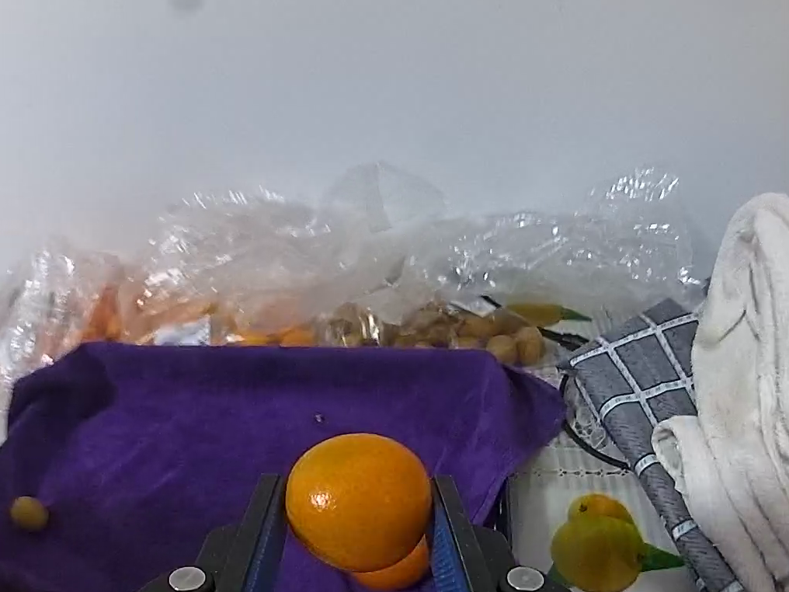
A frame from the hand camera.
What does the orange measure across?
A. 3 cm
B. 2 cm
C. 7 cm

A.

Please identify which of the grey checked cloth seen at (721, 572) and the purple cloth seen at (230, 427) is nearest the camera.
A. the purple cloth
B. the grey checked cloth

B.

